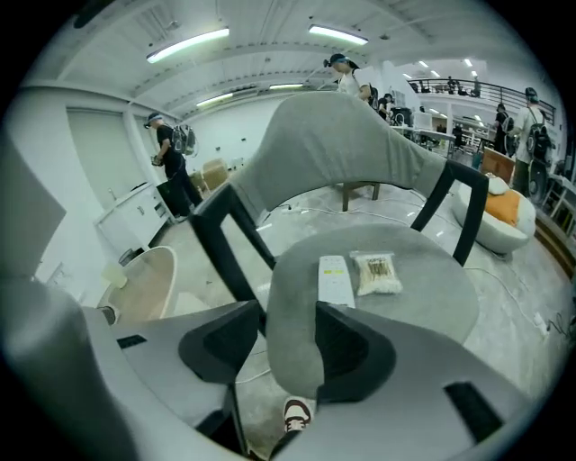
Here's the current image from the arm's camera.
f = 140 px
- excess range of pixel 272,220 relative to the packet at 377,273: 1.10 m
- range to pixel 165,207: 1.79 m
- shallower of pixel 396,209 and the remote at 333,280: the remote at 333,280
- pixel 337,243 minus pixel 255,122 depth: -4.17 m
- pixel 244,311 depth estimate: 0.08 m
